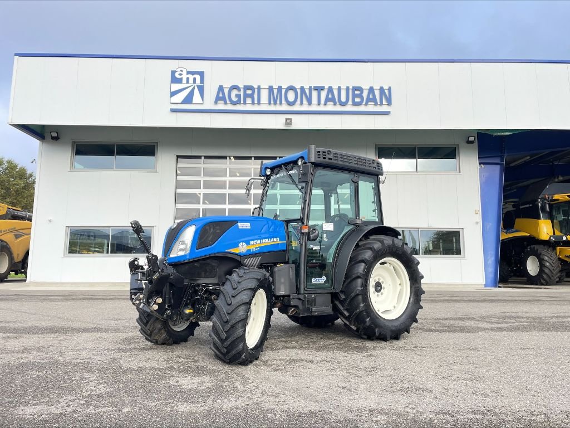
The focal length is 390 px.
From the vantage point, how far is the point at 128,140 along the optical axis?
577 inches

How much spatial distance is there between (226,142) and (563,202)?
13064 mm

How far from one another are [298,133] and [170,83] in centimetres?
499

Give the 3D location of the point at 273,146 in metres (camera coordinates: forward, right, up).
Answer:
(15.03, -0.44, 2.63)

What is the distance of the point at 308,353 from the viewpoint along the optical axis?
4305 mm

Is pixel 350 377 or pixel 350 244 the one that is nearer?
pixel 350 377

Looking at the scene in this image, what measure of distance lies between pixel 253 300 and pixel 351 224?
190 centimetres

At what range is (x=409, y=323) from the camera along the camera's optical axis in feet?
16.7

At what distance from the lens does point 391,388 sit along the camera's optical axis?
3.19 m

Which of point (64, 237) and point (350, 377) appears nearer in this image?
point (350, 377)

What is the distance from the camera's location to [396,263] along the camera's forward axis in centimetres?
532

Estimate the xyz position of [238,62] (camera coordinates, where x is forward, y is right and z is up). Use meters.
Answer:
(14.05, -1.69, 5.51)

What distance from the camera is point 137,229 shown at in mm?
3785

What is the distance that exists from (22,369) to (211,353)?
178 centimetres

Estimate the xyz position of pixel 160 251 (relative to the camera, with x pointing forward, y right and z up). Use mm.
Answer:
(14219, -4575, -1361)

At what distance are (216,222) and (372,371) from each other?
215 cm

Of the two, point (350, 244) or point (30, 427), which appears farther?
point (350, 244)

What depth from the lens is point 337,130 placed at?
48.0 feet

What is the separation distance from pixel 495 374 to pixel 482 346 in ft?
3.97

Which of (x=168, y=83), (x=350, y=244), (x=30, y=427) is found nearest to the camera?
(x=30, y=427)

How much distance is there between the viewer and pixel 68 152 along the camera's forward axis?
47.6ft

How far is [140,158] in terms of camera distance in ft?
48.3

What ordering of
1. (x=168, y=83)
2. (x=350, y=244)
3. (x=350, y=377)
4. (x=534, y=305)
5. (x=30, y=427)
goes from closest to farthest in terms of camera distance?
(x=30, y=427), (x=350, y=377), (x=350, y=244), (x=534, y=305), (x=168, y=83)
